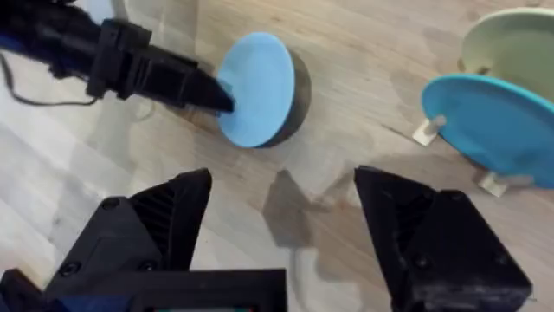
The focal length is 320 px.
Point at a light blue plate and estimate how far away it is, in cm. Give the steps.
Location: (256, 70)
Opposite edges: (256, 33), (256, 146)
Size in pixels = 146 - 33 = 113 px
Actual size: about 11.4 cm
Depth = focal length * actual size / size in pixels = 320 * 11.4 / 113 = 32.3 cm
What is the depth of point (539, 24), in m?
0.18
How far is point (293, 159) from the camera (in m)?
0.33
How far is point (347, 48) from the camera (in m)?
0.32
